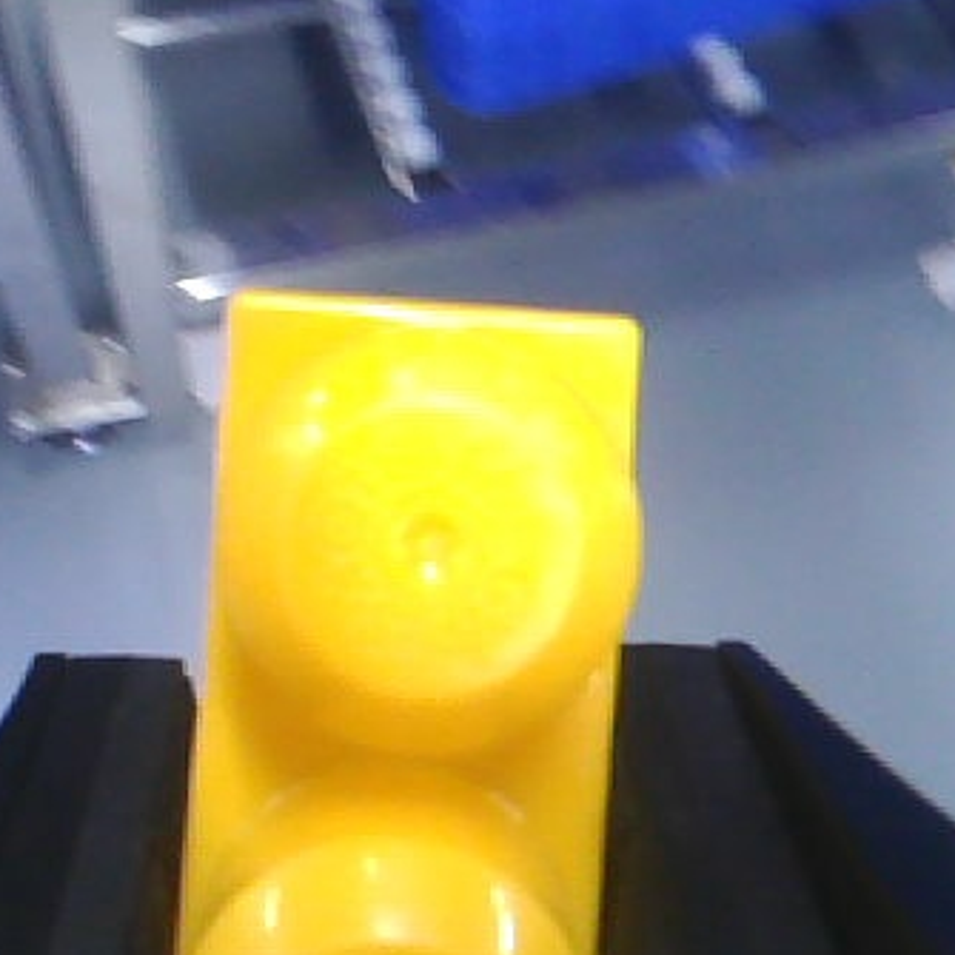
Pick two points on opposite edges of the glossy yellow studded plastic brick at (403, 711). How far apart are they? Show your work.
True size: about 3.0 cm
Edges: (204, 696), (611, 727)
Apparent size = sqrt((611 - 204)^2 + (727 - 696)^2) = 408 px
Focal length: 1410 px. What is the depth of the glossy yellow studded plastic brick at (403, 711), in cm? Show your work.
Depth = focal length * true size / apparent size = 1410 * 3.0 / 408 = 10.4 cm
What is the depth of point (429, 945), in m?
0.089
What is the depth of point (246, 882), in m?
0.093
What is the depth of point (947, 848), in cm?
8.4
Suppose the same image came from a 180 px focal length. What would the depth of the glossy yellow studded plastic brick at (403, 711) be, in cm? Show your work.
Depth = focal length * true size / apparent size = 180 * 3.0 / 408 = 1.3 cm
